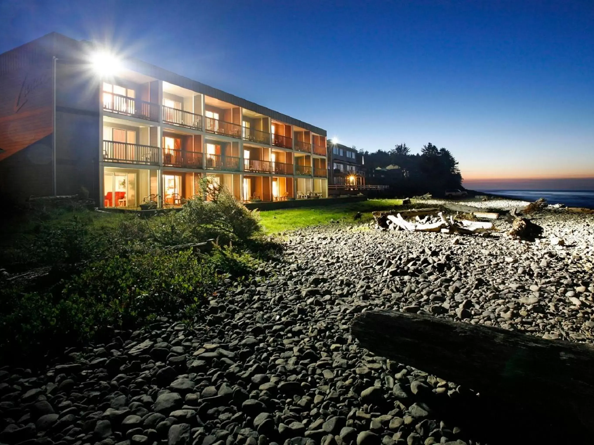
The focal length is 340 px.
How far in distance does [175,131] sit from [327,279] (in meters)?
17.5

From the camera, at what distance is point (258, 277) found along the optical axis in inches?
258

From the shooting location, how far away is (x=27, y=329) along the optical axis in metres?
3.63

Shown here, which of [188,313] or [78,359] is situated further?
[188,313]

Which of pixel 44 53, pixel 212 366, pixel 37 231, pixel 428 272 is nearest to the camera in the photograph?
pixel 212 366

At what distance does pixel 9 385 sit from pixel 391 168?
243 feet

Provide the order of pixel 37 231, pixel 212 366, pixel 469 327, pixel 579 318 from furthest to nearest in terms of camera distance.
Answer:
1. pixel 37 231
2. pixel 579 318
3. pixel 212 366
4. pixel 469 327

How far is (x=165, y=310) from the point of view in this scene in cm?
491

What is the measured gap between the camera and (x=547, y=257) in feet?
23.9

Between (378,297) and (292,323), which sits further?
(378,297)

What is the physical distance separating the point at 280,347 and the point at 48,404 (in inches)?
82.9

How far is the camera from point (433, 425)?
2507 millimetres

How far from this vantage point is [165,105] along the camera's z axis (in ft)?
64.4

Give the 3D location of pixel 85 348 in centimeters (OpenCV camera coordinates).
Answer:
(-227, 136, 372)

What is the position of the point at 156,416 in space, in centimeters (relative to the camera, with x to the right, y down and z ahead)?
(-109, 152, 268)

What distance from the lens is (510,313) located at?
4.44 m

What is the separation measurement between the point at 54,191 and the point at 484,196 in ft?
191

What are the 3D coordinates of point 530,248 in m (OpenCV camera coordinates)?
(5.95, 0.66, 8.47)

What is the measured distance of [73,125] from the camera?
1544 cm

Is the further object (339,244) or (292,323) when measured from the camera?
(339,244)

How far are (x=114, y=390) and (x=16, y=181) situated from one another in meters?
17.3

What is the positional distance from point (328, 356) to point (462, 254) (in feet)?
17.6

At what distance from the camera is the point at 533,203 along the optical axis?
24.5 m
